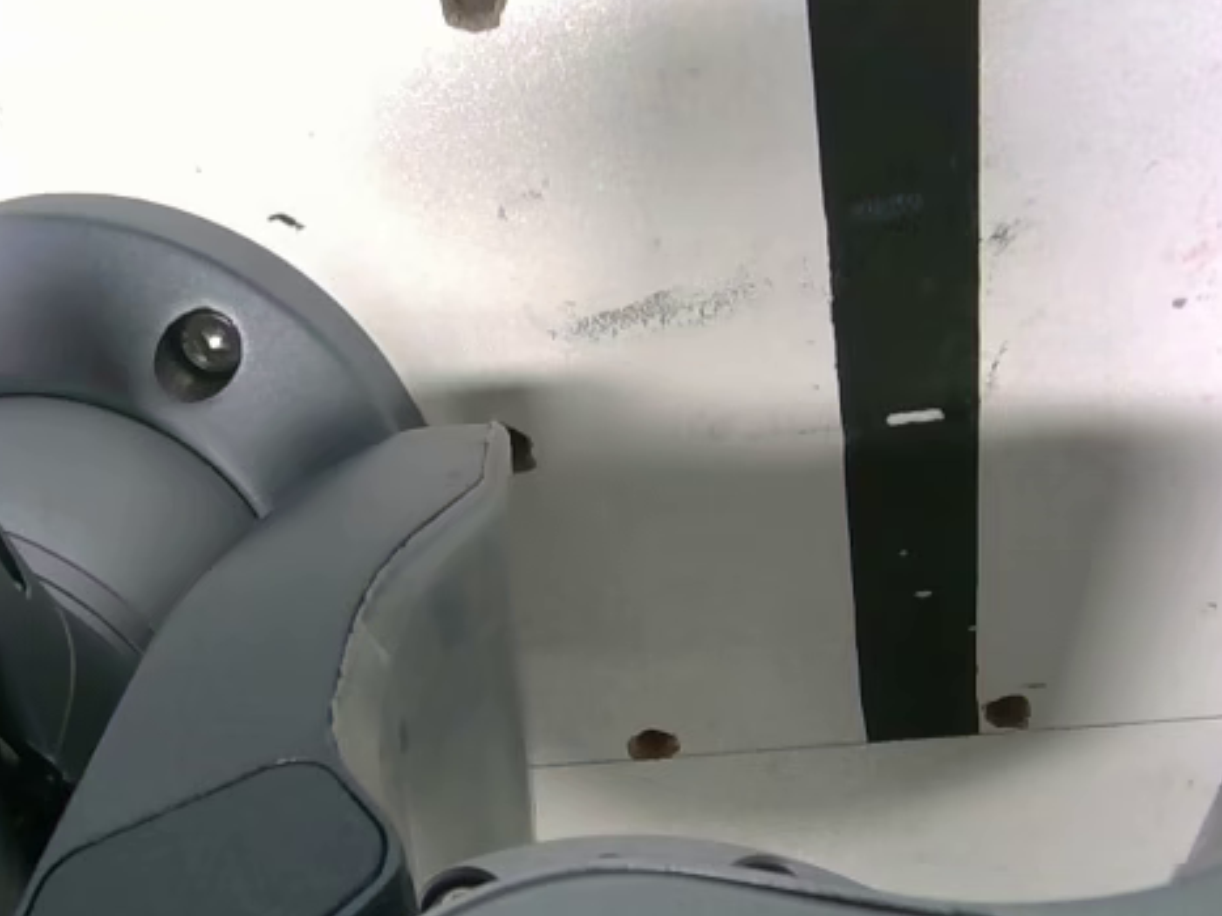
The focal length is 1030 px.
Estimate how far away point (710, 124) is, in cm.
13.4
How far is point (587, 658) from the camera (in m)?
0.19
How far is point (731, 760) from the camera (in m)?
0.20
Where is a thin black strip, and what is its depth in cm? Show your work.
Pixel: (901, 317)
Edge pixels: (833, 321), (977, 320)
Size in pixels = sqrt((977 - 833)^2 + (321 - 320)^2) = 144 px
True size: about 2.0 cm
Depth = focal length * true size / size in pixels = 1030 * 2.0 / 144 = 14.3 cm
